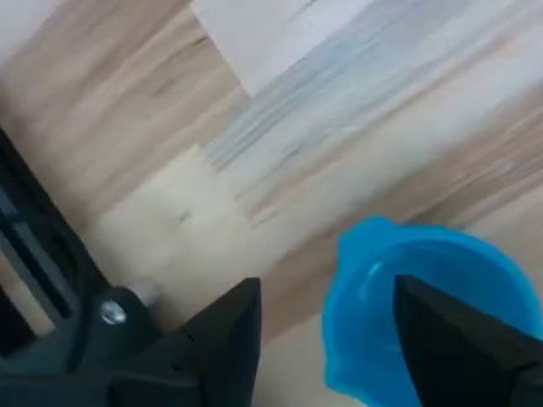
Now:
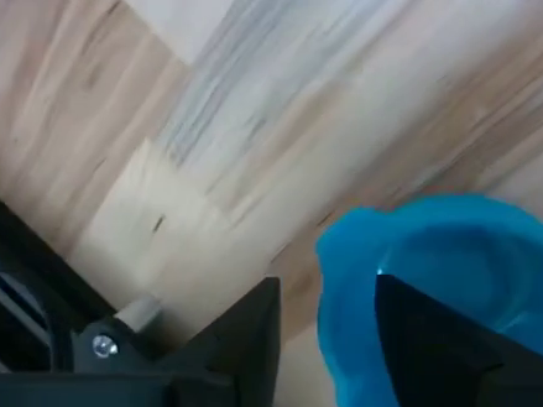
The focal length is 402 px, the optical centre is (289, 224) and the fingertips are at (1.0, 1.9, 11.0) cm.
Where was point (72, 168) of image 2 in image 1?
[116, 156]
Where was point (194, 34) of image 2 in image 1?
[261, 73]
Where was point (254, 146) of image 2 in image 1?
[285, 167]
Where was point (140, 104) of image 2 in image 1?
[199, 116]
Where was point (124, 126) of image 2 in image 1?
[178, 130]
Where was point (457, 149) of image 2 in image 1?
[438, 197]
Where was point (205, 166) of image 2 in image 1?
[241, 175]
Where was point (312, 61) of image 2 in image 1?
[349, 112]
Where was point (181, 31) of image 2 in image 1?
[250, 69]
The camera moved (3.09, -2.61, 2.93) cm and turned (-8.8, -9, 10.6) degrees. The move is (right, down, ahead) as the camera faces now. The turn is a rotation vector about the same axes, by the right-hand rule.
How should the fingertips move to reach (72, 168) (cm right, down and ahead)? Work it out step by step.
Same point in image 1: (116, 156)
Lens distortion: small
Corrected for the turn = (116, 156) rotated by (8.8, 9, -10.6) degrees = (168, 123)
Disparity in x = 168 - 72 = 96 px
Pixels from centre = 168 - 289 = -121 px
Depth = (focal length * move right - pixels from centre * move ahead) / disparity = (402 * 3.09 - (-121) * 2.93) / 96 = (1242.18 - (-354.53)) / 96 = 1596.71 / 96 = 16.6 cm
Right of the camera = (x - centre x) * depth / focal length = (72 - 289) * 16.6 / 402 = -9.0 cm
Down from the camera = (y - centre y) * depth / focal length = (168 - 224) * 16.6 / 402 = -2.3 cm
Offset = (right, down, depth) - fingertips = (-9.0, -2.3, 16.6) - (1.0, 1.9, 11.0) = (-10.0, -4.2, 5.6) cm
Would closing now pinch that exact spot? no
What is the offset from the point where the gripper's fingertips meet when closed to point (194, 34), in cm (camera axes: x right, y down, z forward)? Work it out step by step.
Same point in image 1: (261, 73)
Lens distortion: small
Corrected for the turn = (261, 73) rotated by (8.8, 9, -10.6) degrees = (289, 1)
Disparity in x = 289 - 194 = 95 px
Pixels from centre = 289 - 289 = 0 px
Depth = (focal length * move right - pixels from centre * move ahead) / disparity = (402 * 3.09 - 0 * 2.93) / 95 = (1242.18 - 0) / 95 = 1242.18 / 95 = 13.1 cm
Right of the camera = (x - centre x) * depth / focal length = (194 - 289) * 13.1 / 402 = -3.1 cm
Down from the camera = (y - centre y) * depth / focal length = (34 - 224) * 13.1 / 402 = -6.2 cm
Offset = (right, down, depth) - fingertips = (-3.1, -6.2, 13.1) - (1.0, 1.9, 11.0) = (-4.1, -8.1, 2.1) cm
Would closing now pinch that exact spot? no
